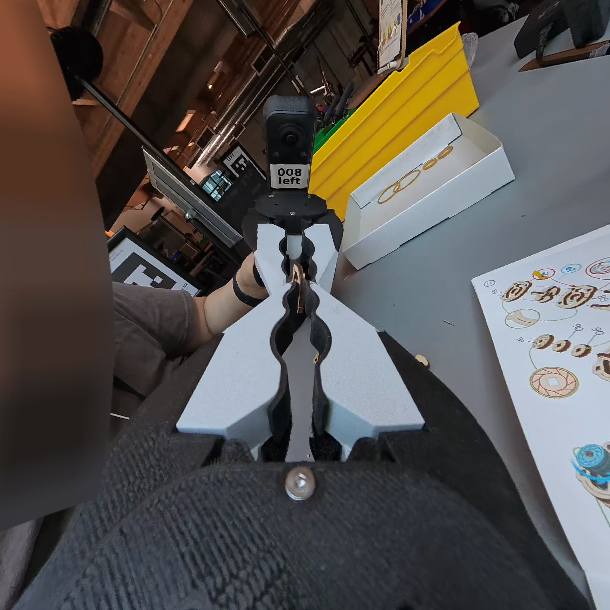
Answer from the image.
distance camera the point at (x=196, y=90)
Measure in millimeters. Estimated at 4416 millimeters.
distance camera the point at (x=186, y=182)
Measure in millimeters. Estimated at 663 millimeters.
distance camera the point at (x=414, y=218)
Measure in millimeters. Estimated at 262 millimeters.
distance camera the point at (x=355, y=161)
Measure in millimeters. Estimated at 407 millimeters.
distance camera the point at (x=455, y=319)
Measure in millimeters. Estimated at 179 millimeters.
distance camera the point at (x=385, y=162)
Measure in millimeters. Estimated at 408 millimeters.
